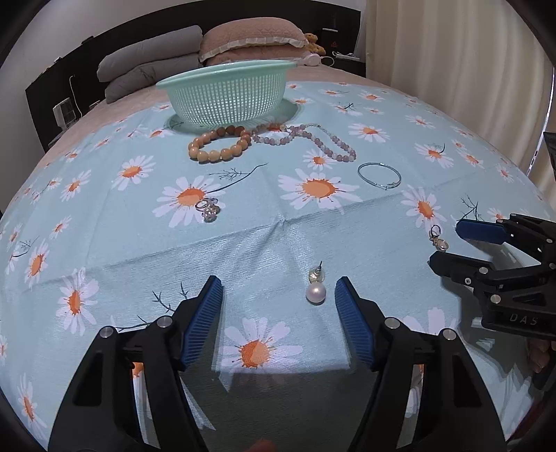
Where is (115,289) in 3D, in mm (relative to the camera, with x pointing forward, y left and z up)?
(107, 107, -42)

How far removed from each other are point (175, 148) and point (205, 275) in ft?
0.57

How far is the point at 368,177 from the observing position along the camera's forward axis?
18.3 cm

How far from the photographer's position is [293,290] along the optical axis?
114mm

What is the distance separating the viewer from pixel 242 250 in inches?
5.13

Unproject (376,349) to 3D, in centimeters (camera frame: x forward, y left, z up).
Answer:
(6.0, -3.5, -4.3)

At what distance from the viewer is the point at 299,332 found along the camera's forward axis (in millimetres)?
99

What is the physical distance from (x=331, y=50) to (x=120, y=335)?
198.2 centimetres

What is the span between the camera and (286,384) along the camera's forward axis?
0.263ft

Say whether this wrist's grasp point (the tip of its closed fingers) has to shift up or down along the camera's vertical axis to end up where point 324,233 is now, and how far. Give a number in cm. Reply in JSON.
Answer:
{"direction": "up", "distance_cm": 3.0}

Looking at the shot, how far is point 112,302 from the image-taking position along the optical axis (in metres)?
0.10

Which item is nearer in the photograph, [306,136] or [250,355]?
[250,355]

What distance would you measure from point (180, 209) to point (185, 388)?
0.407ft

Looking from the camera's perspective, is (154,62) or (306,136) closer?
(306,136)

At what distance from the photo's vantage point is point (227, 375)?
8.2cm

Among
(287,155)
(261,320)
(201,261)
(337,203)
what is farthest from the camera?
(287,155)

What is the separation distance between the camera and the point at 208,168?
0.626 ft

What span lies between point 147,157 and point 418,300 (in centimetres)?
29.2

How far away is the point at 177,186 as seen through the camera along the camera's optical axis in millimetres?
172

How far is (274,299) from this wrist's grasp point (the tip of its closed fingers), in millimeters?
20

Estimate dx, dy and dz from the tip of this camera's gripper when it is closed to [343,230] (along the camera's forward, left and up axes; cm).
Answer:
(1.1, -4.6, 3.2)

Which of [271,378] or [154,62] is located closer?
[271,378]

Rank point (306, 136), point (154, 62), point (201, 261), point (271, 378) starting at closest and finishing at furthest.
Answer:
point (271, 378) → point (201, 261) → point (306, 136) → point (154, 62)

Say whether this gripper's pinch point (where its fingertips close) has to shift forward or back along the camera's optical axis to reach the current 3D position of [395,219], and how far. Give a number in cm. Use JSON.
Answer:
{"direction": "forward", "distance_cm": 1.9}

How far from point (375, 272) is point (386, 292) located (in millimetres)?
15

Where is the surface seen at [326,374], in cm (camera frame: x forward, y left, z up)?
(8.3, -2.4, -7.1)

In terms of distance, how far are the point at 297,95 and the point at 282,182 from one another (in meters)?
0.30
